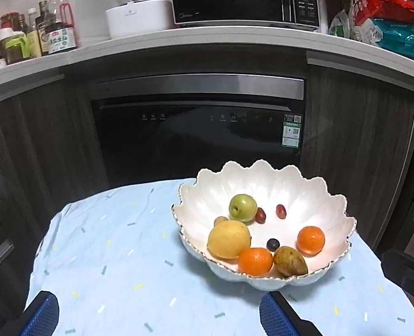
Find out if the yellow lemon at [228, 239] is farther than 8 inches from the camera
yes
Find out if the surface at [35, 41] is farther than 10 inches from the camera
yes
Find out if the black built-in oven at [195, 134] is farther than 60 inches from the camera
no
